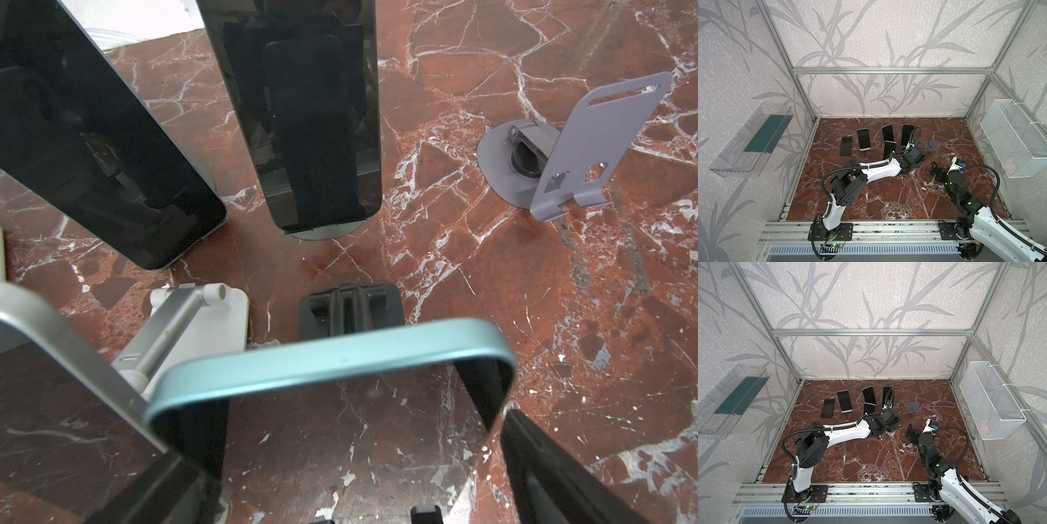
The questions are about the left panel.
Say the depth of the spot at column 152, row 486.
67 millimetres
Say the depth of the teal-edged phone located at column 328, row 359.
51 millimetres
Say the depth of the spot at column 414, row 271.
213 millimetres
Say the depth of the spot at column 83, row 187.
174 millimetres
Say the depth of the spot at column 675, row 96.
252 millimetres
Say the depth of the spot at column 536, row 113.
256 millimetres
